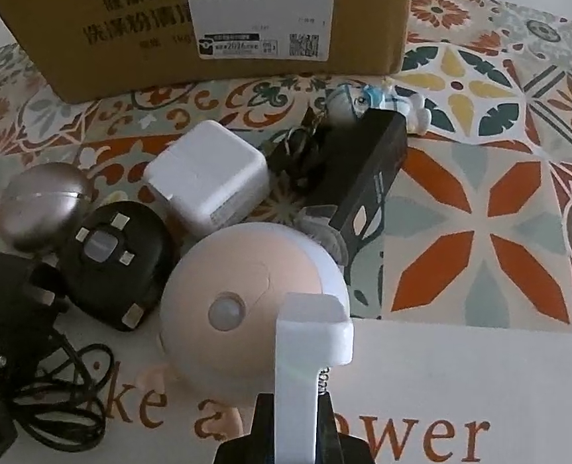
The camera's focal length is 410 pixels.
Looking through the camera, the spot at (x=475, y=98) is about 22.0 cm away.
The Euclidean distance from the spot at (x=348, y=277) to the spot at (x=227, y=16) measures 15.1 cm.
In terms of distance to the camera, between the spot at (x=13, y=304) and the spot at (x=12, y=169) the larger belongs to the spot at (x=12, y=169).
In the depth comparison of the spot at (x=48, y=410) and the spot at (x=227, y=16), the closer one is the spot at (x=48, y=410).
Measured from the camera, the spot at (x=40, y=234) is 18.5 cm away.
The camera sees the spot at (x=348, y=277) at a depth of 17.2 cm.
